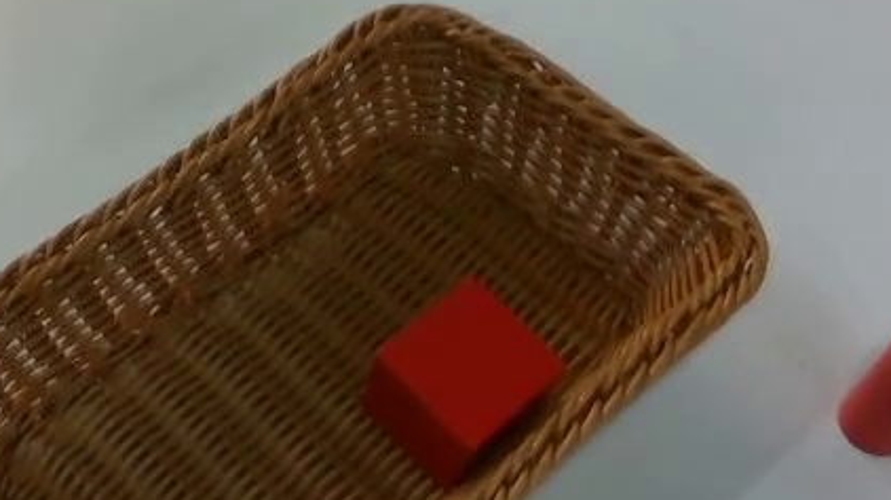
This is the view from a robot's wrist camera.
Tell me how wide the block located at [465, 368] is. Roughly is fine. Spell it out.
sixty-three millimetres
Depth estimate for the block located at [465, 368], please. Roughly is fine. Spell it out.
four hundred thirty-nine millimetres
